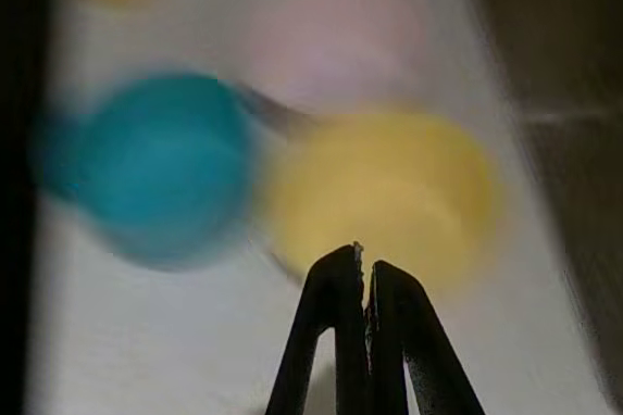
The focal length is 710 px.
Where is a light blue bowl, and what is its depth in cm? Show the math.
Pixel: (159, 156)
Opposite edges: (103, 235), (236, 95)
Size in pixels = √((236 - 103)² + (235 - 95)²) = 193 px
Real size ≈ 12.2 cm
Depth = focal length · real size / size in pixels = 710 · 12.2 / 193 = 44.9 cm
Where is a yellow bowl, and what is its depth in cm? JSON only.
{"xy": [381, 184], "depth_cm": 41.4}
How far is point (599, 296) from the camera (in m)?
0.37
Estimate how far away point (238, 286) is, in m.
0.40
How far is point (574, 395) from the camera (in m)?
0.35
